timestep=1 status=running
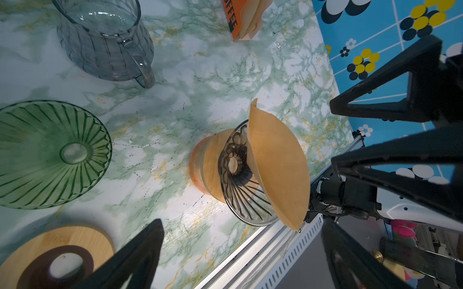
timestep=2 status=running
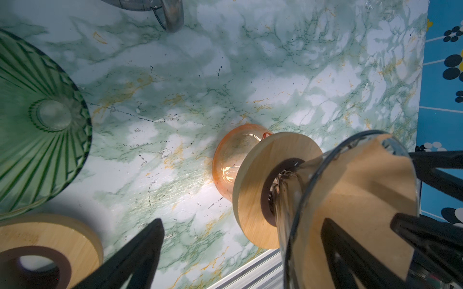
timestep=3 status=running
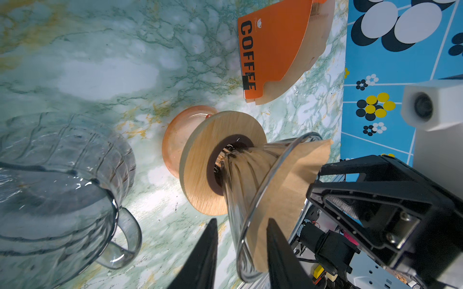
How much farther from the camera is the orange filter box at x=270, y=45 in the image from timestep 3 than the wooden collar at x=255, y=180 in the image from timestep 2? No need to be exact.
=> 0.08 metres.
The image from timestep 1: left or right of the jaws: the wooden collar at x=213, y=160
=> Left.
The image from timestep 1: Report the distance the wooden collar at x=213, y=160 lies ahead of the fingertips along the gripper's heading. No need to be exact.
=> 0.12 metres.
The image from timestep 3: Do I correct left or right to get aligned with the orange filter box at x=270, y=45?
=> Right.
